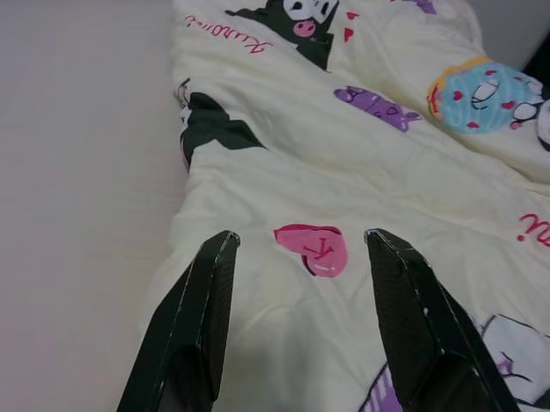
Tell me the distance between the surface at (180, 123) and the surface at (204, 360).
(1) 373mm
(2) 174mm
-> (1) 373mm
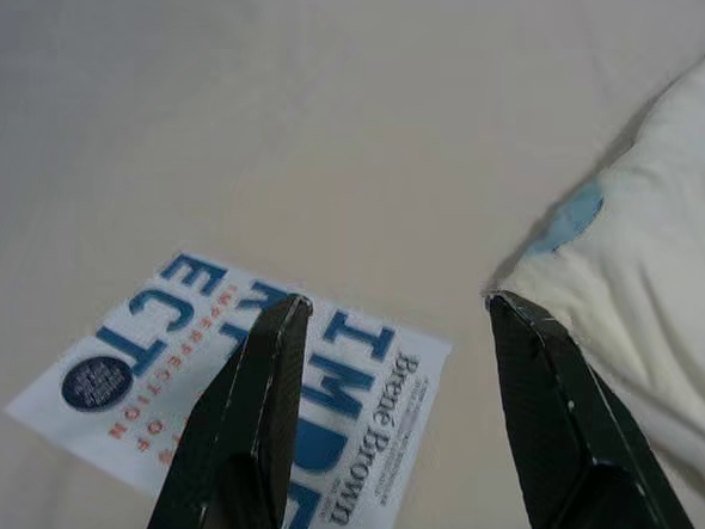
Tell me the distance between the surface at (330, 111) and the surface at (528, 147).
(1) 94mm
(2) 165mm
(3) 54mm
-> (2) 165mm
